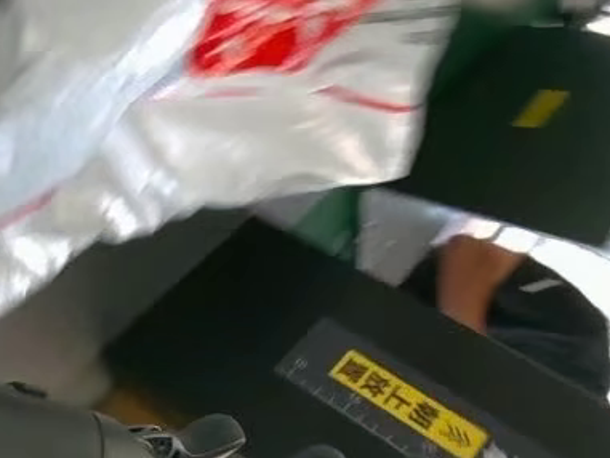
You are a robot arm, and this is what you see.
### Where along the depth axis is the spot at (565, 128), counting from the camera? (in m) Digits only.
0.598

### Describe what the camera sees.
A shiny plastic package with red printing fills the upper left, above a dark panel with a printed scale and a label with Chinese characters. Another dark panel is at the upper right, and part of a person is visible on the right. Part of a dark gripper shows at the lower left, and the image is somewhat blurry.

### Compare the spot at (589, 167) with the yellow label at (412, 404): which one is closer to the camera?
yellow label at (412, 404)

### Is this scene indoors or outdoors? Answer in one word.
Indoors

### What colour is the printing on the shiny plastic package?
The printing on the package is red.

### How far into the scene is the spot at (287, 308), counting from the camera? (in m) Digits only.
0.418

